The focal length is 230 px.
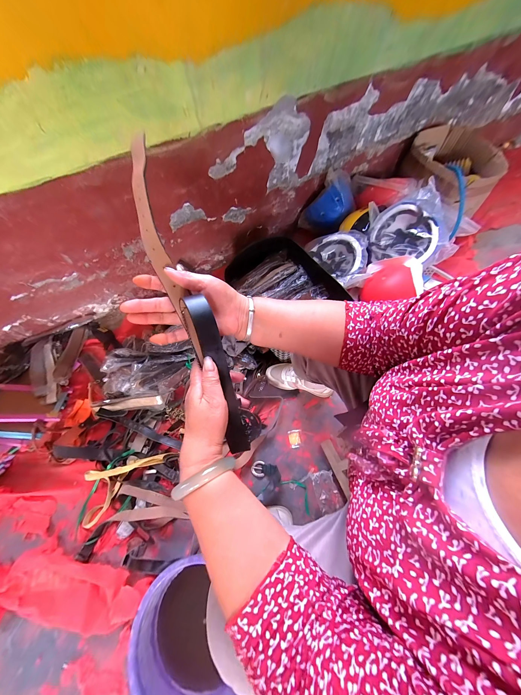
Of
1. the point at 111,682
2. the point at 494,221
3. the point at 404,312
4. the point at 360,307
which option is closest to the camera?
the point at 404,312

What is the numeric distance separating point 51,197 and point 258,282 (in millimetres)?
644

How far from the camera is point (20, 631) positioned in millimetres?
608

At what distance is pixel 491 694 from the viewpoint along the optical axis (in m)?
0.123

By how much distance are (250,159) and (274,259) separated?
0.340 m

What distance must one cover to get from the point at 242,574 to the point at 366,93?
4.288 feet

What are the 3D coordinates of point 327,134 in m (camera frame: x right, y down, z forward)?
(0.252, -0.798, 0.848)

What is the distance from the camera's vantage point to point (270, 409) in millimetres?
807

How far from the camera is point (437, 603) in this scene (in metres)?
0.159

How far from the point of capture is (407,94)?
85.3cm

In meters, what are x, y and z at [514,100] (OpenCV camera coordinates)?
(1.286, -1.250, 1.142)

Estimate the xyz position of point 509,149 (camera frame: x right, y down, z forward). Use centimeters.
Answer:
(154.5, -122.7, 140.1)

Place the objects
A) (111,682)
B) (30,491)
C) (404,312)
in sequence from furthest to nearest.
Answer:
1. (30,491)
2. (111,682)
3. (404,312)

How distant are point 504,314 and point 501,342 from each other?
22 mm

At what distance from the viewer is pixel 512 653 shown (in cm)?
12.3

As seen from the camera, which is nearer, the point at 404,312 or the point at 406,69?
the point at 404,312

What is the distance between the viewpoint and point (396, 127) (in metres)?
0.954

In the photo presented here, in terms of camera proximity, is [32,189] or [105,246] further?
[105,246]

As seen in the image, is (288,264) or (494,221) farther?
(494,221)

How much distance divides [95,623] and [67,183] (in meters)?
1.136

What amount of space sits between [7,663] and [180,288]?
3.513 feet

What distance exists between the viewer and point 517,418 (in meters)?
0.150

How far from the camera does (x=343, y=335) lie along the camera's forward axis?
31.8cm
